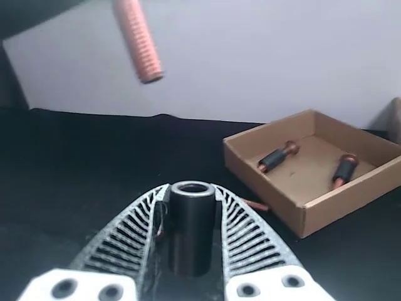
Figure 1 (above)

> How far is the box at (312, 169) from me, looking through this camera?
13.8 in
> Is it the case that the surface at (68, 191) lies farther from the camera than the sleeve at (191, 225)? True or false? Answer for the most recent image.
true
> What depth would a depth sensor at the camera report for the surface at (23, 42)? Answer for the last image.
23.5 in
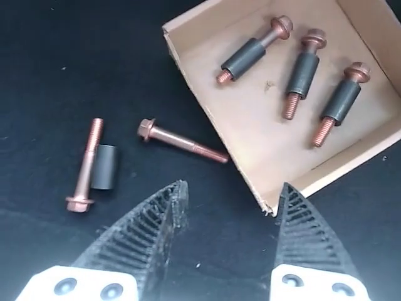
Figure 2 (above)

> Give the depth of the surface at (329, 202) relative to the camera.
9.1 in
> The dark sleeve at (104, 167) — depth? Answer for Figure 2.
8.6 in
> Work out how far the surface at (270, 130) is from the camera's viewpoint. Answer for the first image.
15.4 in
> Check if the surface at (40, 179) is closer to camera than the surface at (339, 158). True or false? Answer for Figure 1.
false
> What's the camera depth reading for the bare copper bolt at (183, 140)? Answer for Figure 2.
8.9 in
